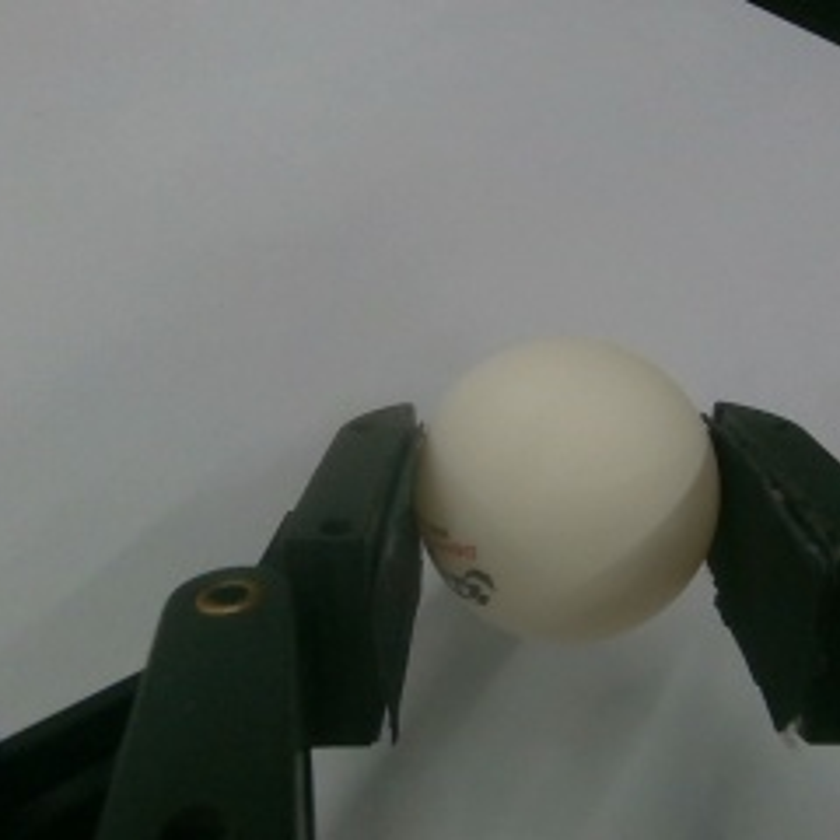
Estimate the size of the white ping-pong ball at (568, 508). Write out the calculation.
Real span ≈ 3.3 cm
Opposite edges: (568, 341), (568, 642)
Apparent span = 642 - 341 = 301 px
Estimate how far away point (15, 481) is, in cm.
13.2
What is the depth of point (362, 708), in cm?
7.3
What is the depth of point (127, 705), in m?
0.066
